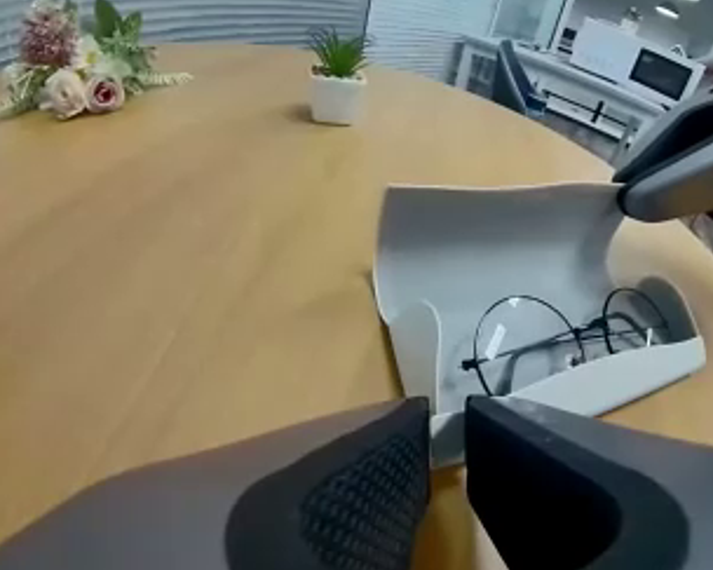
What is the distance between the camera and the surface at 491,148? A rough figure will do. Tell me briefly.
That's 34 centimeters.
Tell me how far into the scene the surface at 207,395 sits, measured from the camera. A rough figure will do. Tell me briefly.
I'd say 14 centimeters.
Tell me the distance between the camera and the surface at 371,261. A rough figure will do. Tell me briefly.
Maybe 20 centimeters.
Tell me the distance from the viewpoint to the surface at 212,120. A rough figure will do. Tell me briefly.
That's 31 centimeters.
Say the depth of the surface at 294,277. A rough figure will do. Tell me briefly.
Depth: 19 centimeters.
Has the surface at 184,402 got more than 30 centimeters of space between it and the camera? Return a boolean.
false
please estimate depth for the surface at 700,357
A rough figure will do. Tell me briefly.
Approximately 14 centimeters.
